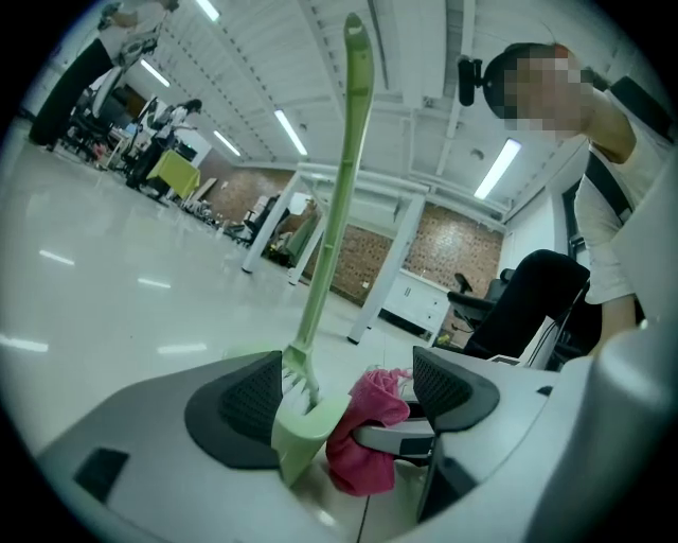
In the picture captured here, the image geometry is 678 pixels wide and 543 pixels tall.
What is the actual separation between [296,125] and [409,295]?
4.109 m

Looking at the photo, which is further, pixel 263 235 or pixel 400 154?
pixel 400 154

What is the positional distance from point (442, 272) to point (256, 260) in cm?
279.8

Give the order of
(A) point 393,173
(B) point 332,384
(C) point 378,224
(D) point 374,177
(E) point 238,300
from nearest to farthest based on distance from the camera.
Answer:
(B) point 332,384, (E) point 238,300, (D) point 374,177, (C) point 378,224, (A) point 393,173

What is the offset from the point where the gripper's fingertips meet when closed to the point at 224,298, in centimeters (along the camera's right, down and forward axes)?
(-36.2, 2.4, 29.1)

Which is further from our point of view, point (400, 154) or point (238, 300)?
point (400, 154)

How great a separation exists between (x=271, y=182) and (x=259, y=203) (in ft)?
2.750

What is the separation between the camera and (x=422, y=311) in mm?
2105

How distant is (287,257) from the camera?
3075mm

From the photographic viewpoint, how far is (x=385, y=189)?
72.6 centimetres

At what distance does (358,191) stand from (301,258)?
755 mm

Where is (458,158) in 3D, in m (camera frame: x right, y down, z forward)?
(1.883, -1.899, 2.014)

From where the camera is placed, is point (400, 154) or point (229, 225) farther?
point (229, 225)

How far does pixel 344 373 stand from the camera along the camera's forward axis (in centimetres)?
35.3

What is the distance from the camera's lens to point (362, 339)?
0.740m

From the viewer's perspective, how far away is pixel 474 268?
243.1 cm

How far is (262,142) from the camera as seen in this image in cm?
366.7

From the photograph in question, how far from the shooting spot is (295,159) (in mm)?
3958

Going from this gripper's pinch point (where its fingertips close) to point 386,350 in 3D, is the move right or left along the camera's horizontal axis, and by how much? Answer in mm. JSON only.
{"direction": "right", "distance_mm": 192}

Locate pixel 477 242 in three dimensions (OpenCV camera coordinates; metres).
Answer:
(2.482, -0.561, 2.498)

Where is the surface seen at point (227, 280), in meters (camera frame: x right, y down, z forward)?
(-0.468, 0.033, 0.552)

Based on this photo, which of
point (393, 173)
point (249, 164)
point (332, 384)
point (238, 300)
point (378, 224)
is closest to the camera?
point (332, 384)

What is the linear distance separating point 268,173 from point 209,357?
17.813 ft

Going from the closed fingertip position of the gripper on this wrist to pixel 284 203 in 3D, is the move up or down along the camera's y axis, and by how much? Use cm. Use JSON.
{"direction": "up", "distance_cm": 47.3}

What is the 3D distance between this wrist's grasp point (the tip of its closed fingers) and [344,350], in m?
0.444

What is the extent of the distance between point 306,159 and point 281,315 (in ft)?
15.447

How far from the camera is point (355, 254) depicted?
303.3 cm
